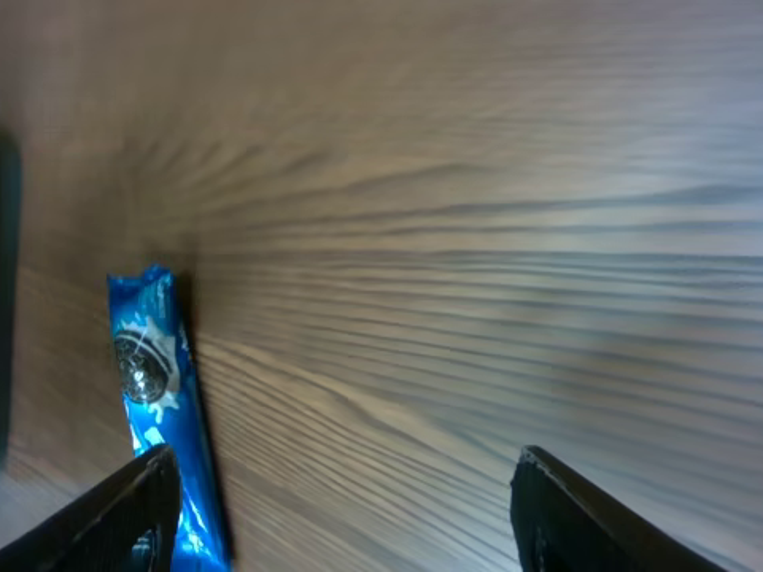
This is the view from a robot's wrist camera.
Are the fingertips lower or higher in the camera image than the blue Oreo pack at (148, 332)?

Lower

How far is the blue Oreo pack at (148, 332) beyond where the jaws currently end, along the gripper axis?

18.9 cm

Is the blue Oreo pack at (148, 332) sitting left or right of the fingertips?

Left

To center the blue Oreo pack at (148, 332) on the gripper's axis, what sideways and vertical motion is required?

Left by 11.5 cm, down by 8.0 cm

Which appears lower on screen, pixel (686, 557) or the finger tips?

Pixel (686, 557)

